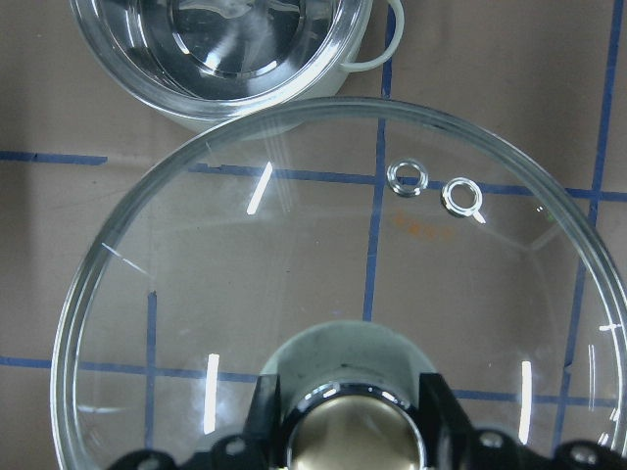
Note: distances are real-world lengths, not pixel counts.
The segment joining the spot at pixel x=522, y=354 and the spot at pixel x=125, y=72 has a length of 0.493 meters.
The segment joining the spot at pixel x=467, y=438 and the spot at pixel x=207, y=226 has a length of 0.394 meters.
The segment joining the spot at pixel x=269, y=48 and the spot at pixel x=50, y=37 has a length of 0.248 meters.
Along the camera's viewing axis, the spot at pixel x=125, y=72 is 0.356 meters out.
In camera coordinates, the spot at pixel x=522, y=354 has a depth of 0.517 meters.
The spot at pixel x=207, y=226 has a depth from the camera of 0.473 meters.
